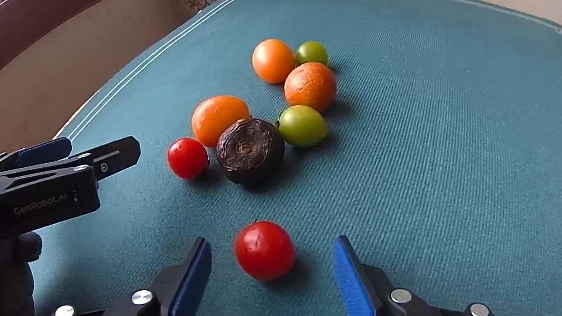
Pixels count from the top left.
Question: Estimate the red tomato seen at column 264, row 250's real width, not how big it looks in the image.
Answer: 2.8 cm

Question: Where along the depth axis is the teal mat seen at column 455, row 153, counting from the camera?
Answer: 15.4 cm

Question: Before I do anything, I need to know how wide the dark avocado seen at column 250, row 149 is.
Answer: 4.1 cm

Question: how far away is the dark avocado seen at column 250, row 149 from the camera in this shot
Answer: 16.4 cm

